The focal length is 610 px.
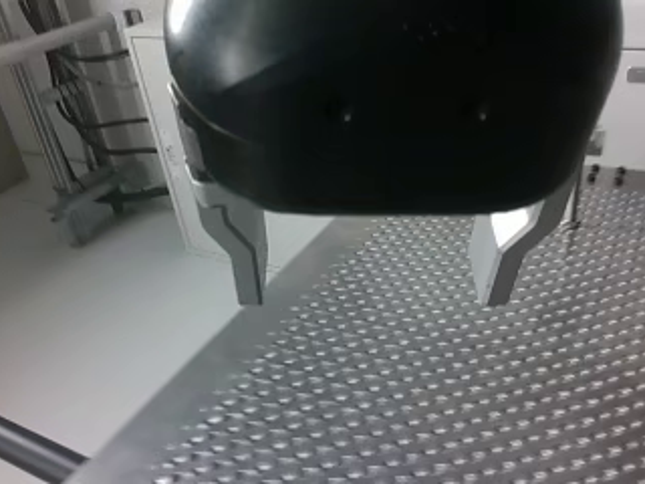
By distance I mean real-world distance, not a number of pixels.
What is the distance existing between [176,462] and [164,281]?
5.725 feet

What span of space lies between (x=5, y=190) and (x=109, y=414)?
6.088 feet

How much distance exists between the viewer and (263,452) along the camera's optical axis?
437 mm

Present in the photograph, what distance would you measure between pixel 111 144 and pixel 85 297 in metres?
0.800

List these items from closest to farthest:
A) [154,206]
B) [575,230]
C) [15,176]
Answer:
[575,230], [154,206], [15,176]

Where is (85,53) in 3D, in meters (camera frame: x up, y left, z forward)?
(0.721, 0.907, 2.388)

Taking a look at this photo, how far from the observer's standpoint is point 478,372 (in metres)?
0.482

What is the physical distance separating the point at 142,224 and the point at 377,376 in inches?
85.77

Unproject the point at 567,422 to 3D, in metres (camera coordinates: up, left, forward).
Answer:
(-0.128, -0.173, 0.429)

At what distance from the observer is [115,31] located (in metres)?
2.349

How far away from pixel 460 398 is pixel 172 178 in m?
1.749

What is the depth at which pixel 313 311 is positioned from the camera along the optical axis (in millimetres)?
575

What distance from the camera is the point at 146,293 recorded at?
81.78 inches

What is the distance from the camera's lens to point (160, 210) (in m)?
2.608

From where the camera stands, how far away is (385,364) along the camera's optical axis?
50.2cm

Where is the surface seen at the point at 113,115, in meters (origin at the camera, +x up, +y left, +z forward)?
(0.512, 0.849, 2.526)

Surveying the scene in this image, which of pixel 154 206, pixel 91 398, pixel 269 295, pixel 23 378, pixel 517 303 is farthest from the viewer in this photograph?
pixel 154 206

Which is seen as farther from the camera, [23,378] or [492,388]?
[23,378]

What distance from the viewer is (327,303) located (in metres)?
0.583

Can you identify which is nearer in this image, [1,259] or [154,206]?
[1,259]

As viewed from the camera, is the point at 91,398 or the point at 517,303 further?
the point at 91,398

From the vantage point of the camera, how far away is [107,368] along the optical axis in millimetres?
1760

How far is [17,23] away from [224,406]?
90.57 inches
